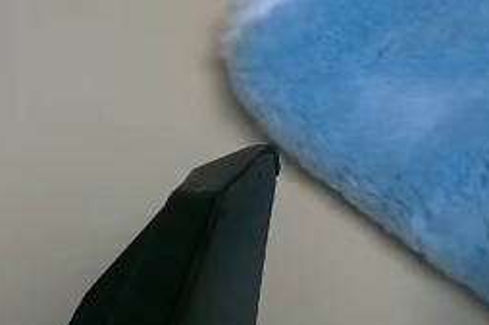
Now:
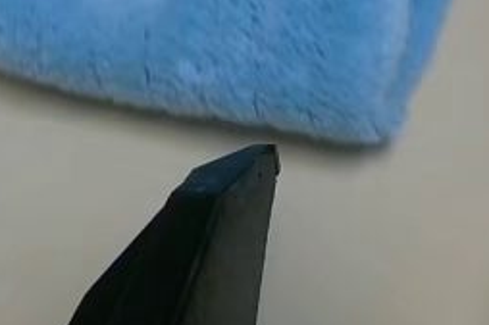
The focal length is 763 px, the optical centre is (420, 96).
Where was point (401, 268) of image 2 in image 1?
out of view
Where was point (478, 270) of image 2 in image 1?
out of view
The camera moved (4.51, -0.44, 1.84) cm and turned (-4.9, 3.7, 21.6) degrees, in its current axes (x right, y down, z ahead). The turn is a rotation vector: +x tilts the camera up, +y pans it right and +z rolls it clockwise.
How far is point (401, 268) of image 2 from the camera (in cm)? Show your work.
Match in image 1: out of view, so can't triangulate
Depth by eye ≈ 16.3 cm
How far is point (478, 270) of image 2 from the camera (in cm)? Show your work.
Match in image 1: out of view, so can't triangulate
Depth by eye ≈ 16.4 cm
